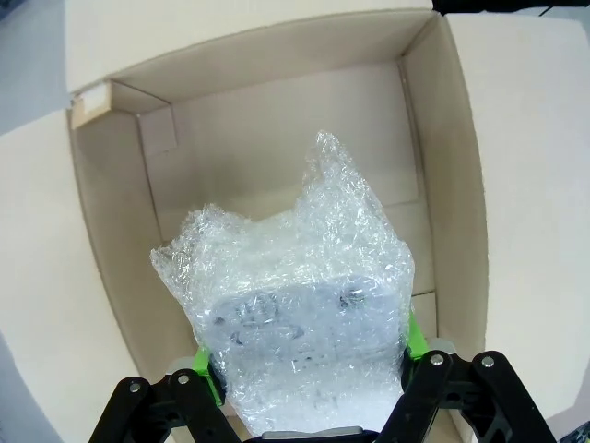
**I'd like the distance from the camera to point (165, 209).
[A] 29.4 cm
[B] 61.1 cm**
[A] 29.4 cm

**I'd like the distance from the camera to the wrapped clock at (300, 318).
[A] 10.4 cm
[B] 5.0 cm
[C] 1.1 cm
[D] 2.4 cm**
[A] 10.4 cm

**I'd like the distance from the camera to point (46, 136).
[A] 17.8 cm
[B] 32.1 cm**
[A] 17.8 cm

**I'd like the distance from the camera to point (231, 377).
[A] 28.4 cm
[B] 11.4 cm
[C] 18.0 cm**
[B] 11.4 cm

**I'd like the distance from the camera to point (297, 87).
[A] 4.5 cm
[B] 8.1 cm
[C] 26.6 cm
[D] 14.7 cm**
[C] 26.6 cm

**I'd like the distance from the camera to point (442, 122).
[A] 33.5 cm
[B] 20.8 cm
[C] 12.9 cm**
[B] 20.8 cm

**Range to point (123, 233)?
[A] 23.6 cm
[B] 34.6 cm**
[A] 23.6 cm

